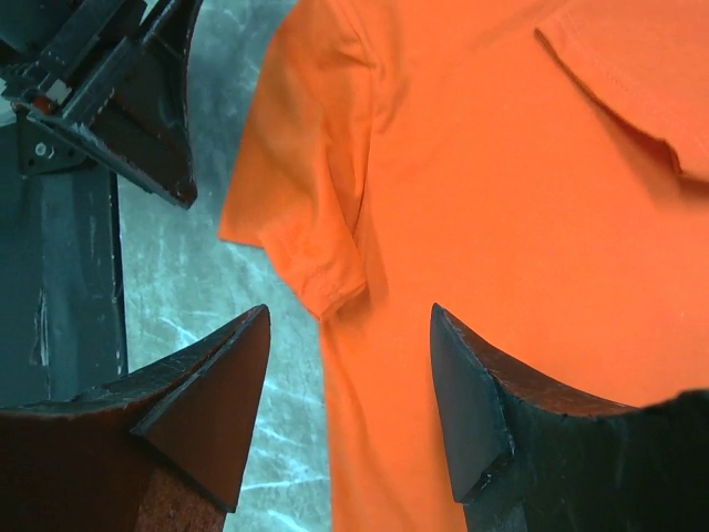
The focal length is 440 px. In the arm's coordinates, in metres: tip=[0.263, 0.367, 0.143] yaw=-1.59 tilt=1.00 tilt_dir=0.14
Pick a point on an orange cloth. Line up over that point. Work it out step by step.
Orange cloth: pixel (493, 160)
Spot straight below the gripper: (404, 314)
Error right in the image: about 0.055 m
Error up in the image: about 0.094 m
Image right, in the arm's axes = (cos(yaw), sin(yaw)) = (cos(-1.59), sin(-1.59)) = (-0.019, -1.000)
Image up, in the arm's axes = (-sin(yaw), cos(yaw)) = (1.000, -0.019)
Move = error right * image right + error up * image up = 0.055 * (-0.019, -1.000) + 0.094 * (1.000, -0.019) = (0.093, -0.057) m
Goal = tip + move = (0.263, 0.367) + (0.093, -0.057) = (0.356, 0.310) m
Length of the move = sqrt(0.093^2 + (-0.057)^2) = 0.109 m
Lined up before the move (within 0.02 m)? 0.109 >= 0.02, so no
